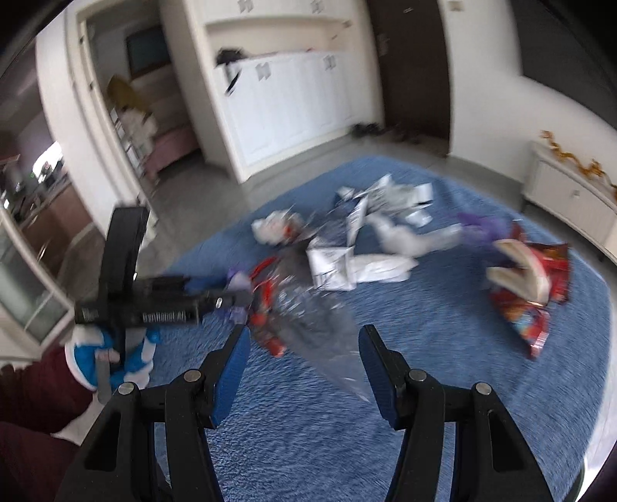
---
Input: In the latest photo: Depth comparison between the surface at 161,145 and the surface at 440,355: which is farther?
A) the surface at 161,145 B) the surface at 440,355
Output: A)
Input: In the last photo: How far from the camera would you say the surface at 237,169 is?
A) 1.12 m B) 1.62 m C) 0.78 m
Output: B)
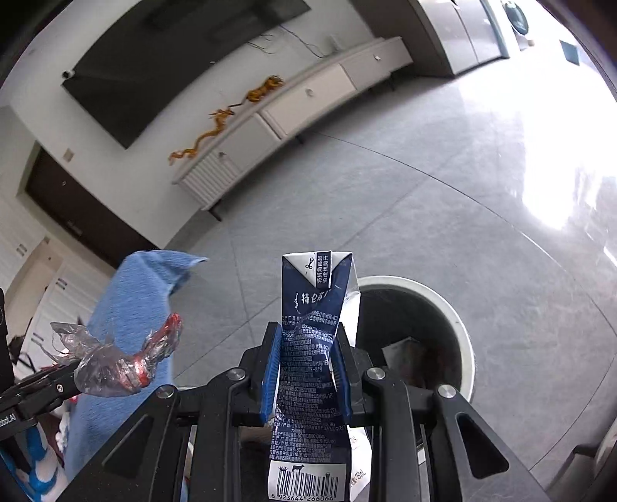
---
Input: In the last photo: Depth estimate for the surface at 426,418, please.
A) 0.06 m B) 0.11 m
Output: A)
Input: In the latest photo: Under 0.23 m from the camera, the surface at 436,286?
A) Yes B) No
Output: B)
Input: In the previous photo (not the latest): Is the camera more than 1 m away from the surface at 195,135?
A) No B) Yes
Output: B)
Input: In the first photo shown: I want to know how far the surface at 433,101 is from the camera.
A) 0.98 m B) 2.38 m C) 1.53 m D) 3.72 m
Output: C)
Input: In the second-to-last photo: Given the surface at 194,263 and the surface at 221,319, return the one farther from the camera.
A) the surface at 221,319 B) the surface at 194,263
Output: B)
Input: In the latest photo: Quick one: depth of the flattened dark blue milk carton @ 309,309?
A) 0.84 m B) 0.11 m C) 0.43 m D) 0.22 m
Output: B)
